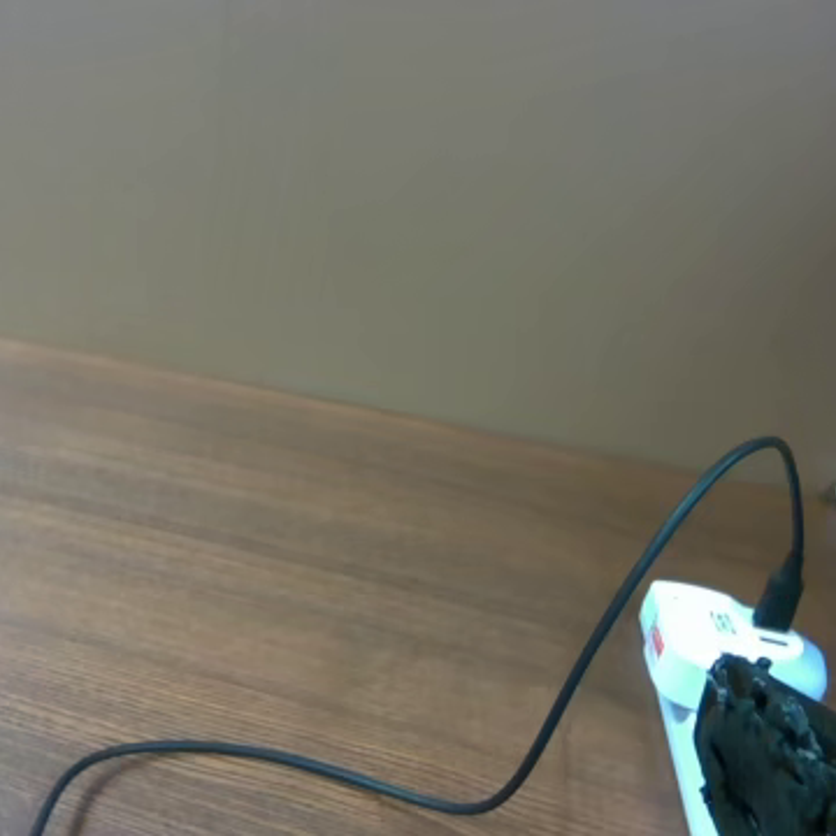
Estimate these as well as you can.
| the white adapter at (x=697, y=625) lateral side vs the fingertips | Right |
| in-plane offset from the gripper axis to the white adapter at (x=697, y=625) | Right: 15.8cm / down: 15.1cm |
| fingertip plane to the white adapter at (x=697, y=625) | 19.2cm |
